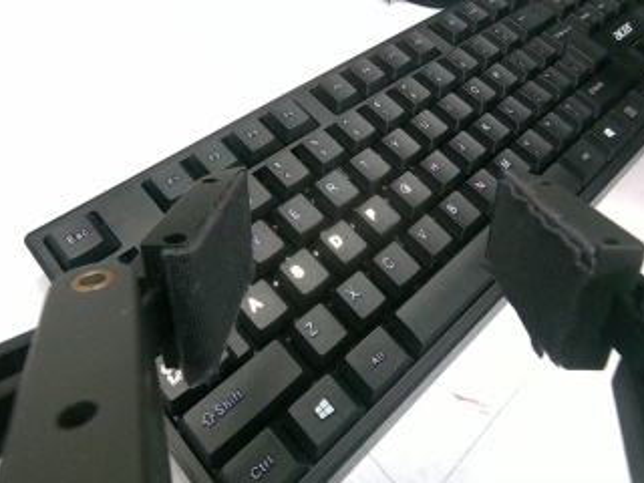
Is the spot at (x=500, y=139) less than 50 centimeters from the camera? Yes
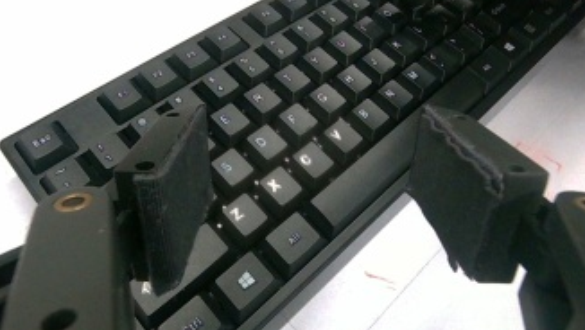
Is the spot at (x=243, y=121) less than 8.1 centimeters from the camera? No
